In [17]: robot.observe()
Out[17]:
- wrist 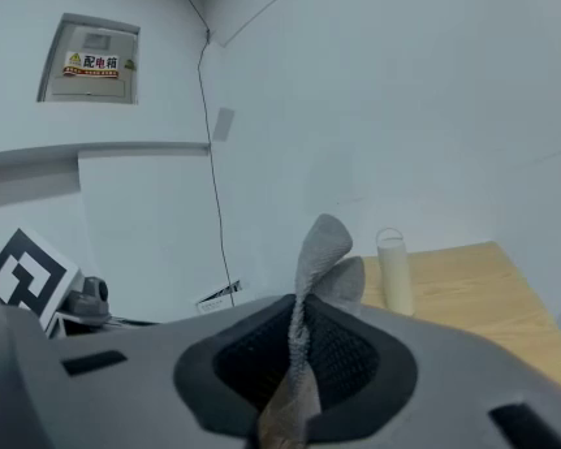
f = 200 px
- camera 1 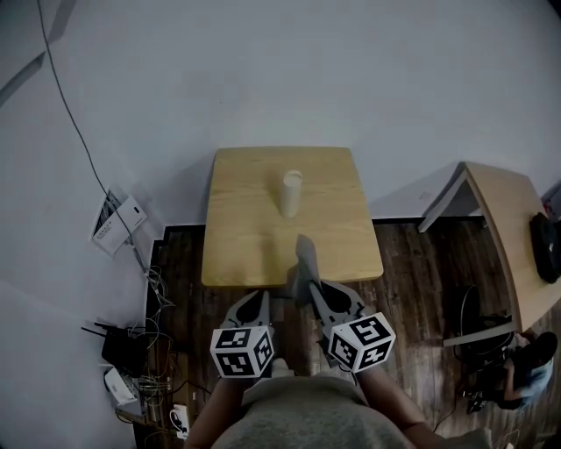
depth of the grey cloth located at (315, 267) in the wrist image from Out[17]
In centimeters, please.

11.8 centimeters

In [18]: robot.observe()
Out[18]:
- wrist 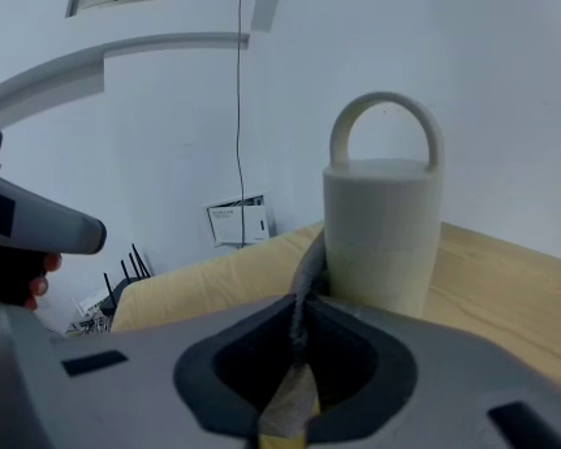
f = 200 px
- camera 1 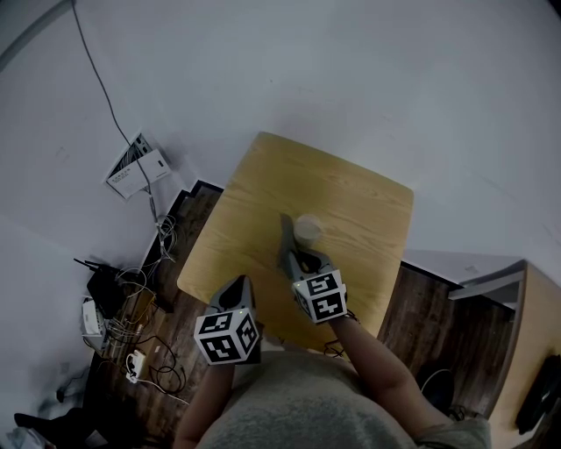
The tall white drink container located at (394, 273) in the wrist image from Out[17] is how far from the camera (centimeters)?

35.1 centimeters

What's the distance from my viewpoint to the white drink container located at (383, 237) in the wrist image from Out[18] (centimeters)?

7.2 centimeters

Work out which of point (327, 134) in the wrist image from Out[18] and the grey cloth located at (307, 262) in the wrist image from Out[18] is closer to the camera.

the grey cloth located at (307, 262) in the wrist image from Out[18]

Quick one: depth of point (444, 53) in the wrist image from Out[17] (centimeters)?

36.5 centimeters

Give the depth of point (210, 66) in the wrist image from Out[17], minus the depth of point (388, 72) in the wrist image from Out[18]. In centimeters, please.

59.7 centimeters

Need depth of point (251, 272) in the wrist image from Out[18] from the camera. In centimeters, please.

31.6 centimeters

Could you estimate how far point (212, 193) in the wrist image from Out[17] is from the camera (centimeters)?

107.2 centimeters

